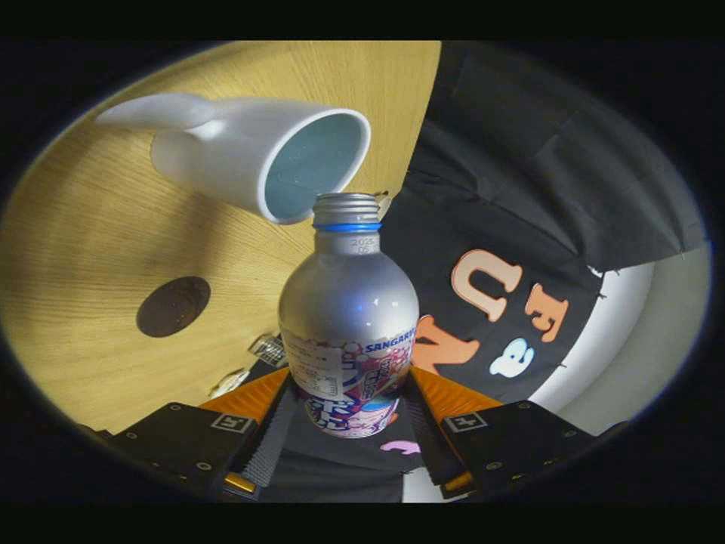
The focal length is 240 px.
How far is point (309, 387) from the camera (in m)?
0.11
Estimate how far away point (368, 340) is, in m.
0.09
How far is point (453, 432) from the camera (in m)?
0.06
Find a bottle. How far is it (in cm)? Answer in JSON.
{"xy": [349, 299], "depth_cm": 9.3}
